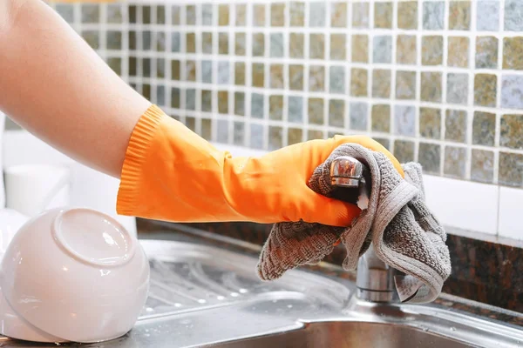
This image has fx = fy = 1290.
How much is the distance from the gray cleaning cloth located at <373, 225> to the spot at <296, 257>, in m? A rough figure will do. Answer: 0.07 metres
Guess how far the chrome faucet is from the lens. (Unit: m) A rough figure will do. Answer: 1.21 metres
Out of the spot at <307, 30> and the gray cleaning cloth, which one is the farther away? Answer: the spot at <307, 30>
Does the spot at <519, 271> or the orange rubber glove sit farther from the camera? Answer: the spot at <519, 271>
